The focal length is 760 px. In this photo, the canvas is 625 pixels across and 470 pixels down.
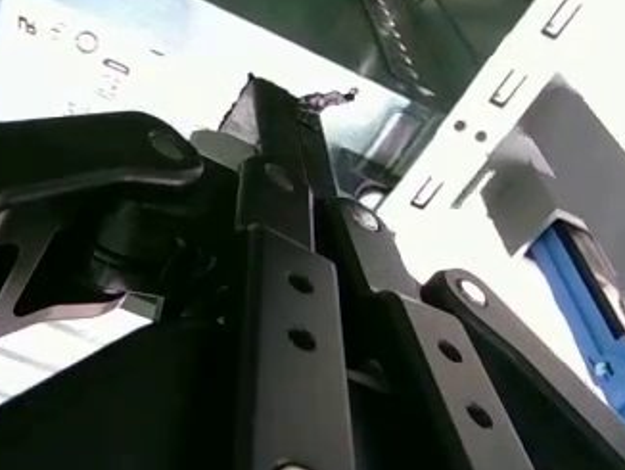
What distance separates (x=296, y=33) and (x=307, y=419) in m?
0.16

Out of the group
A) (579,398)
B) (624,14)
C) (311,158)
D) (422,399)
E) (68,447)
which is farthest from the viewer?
(624,14)

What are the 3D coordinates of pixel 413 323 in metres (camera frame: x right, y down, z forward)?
(0.012, 0.011, 0.099)

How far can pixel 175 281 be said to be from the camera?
0.11 metres

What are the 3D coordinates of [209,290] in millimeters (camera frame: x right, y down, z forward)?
(-14, 8, 104)

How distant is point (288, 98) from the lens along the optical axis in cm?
15.3

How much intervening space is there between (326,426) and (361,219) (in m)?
0.06

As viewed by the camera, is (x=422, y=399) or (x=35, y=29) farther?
(x=35, y=29)

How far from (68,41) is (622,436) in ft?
0.55

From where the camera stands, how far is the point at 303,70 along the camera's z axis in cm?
21.4

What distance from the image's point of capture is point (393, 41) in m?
0.26

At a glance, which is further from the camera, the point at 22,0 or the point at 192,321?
the point at 22,0

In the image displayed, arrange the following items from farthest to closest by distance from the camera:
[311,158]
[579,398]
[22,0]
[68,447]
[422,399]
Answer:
[22,0]
[311,158]
[579,398]
[422,399]
[68,447]

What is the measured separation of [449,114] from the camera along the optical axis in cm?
20.9

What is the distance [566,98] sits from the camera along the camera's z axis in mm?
392

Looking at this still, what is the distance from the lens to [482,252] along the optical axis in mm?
460

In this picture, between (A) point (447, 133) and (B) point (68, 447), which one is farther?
(A) point (447, 133)

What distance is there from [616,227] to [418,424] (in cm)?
25.9

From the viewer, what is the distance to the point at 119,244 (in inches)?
4.19

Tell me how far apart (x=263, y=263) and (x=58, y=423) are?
0.03 m

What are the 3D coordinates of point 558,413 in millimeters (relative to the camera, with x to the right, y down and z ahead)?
(32, 23, 105)

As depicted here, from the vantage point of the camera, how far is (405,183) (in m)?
0.22
